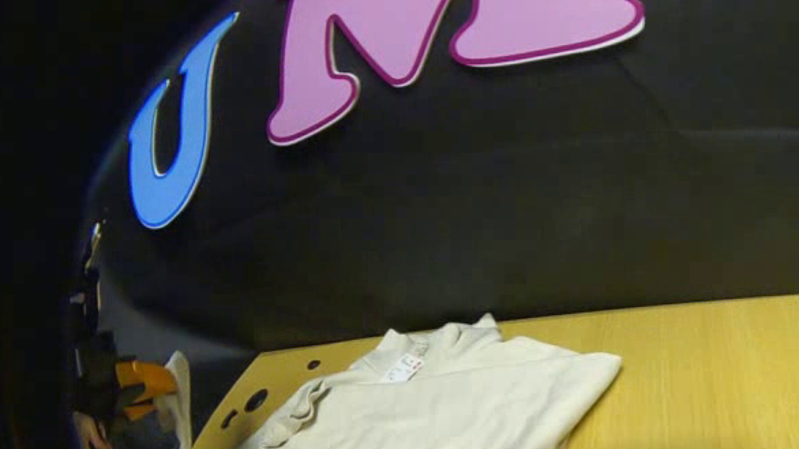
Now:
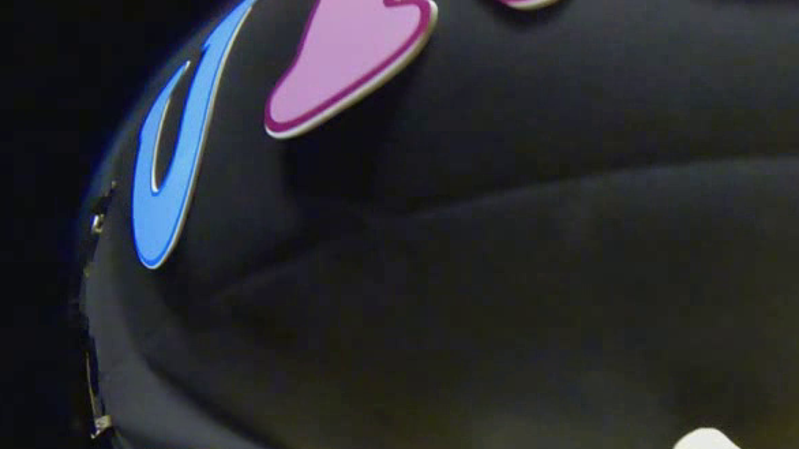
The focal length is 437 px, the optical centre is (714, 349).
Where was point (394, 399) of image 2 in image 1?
[342, 278]
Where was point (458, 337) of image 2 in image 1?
[380, 237]
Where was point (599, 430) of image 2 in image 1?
[452, 281]
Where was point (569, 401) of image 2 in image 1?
[435, 266]
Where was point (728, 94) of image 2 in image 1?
[486, 123]
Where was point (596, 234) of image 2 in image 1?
[440, 185]
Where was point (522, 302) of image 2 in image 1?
[411, 217]
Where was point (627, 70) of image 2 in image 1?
[446, 116]
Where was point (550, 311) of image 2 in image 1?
[423, 220]
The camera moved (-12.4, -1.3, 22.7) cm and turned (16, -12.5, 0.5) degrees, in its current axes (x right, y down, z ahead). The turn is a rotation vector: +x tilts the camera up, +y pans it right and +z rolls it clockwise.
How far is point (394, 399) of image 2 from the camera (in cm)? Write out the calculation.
Match in image 1: (342, 278)
Lens distortion: too large to triangulate
Depth ~ 25.5 cm
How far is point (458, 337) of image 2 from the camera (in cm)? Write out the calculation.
Match in image 1: (380, 237)
Lens distortion: too large to triangulate
Depth ~ 21.3 cm
